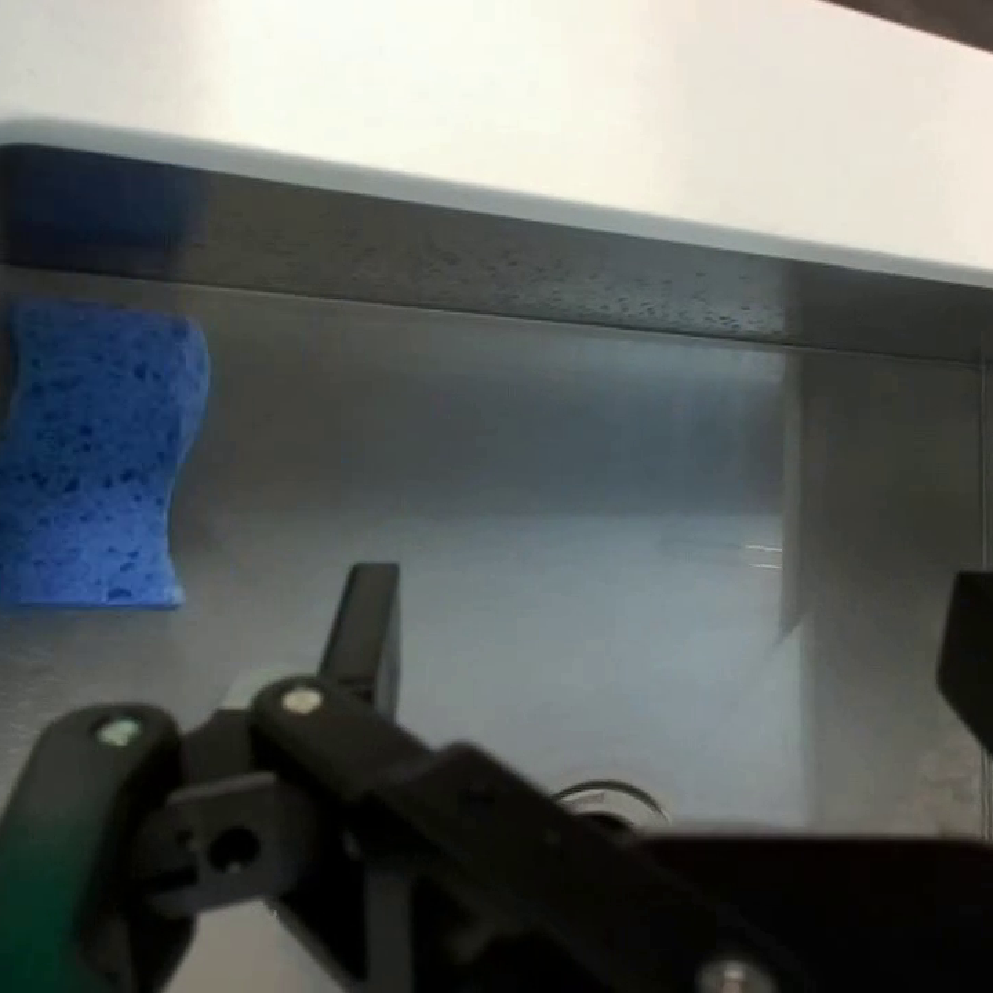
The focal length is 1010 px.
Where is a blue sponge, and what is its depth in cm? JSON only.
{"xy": [86, 462], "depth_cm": 37.2}
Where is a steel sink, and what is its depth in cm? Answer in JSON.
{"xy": [473, 415], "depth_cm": 47.2}
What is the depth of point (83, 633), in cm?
39.5
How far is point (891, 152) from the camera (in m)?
0.346
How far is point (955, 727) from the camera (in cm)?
62.8
